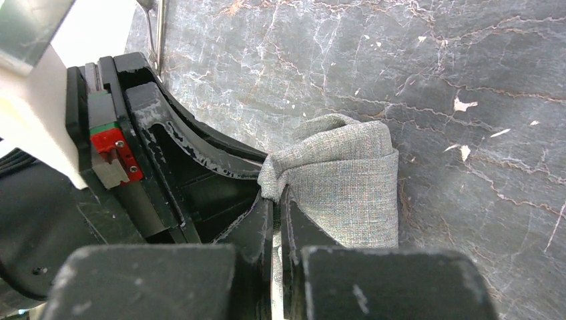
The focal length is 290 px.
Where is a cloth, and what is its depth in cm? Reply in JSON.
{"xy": [336, 168], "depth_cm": 14.3}
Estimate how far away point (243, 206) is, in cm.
14.8
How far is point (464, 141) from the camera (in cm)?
15.1
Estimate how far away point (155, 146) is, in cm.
9.5
